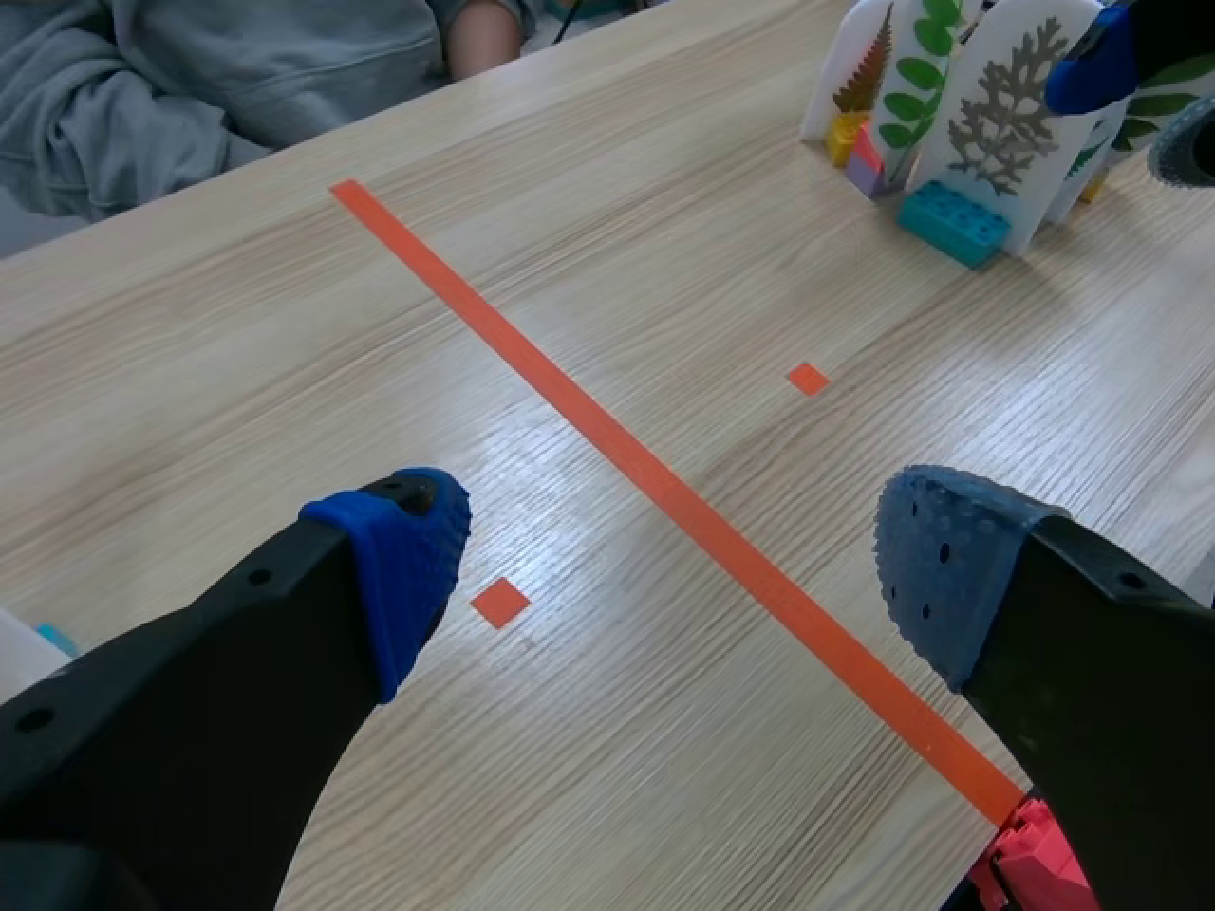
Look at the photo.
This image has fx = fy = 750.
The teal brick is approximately 3.9 cm in width.
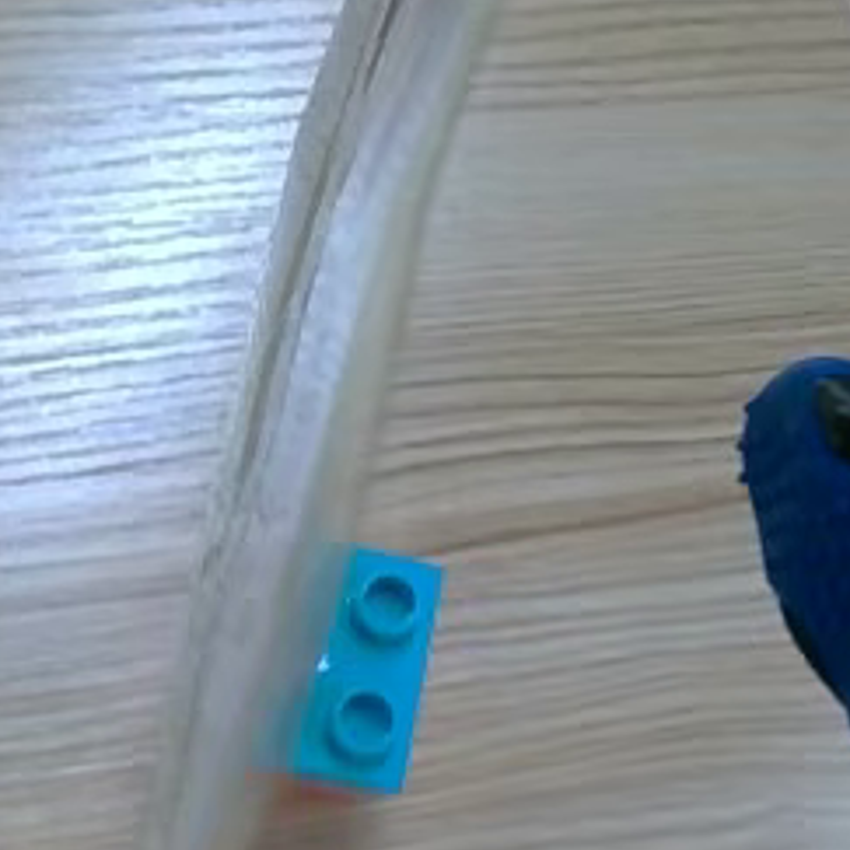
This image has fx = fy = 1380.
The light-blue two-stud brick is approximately 1.5 cm in width.
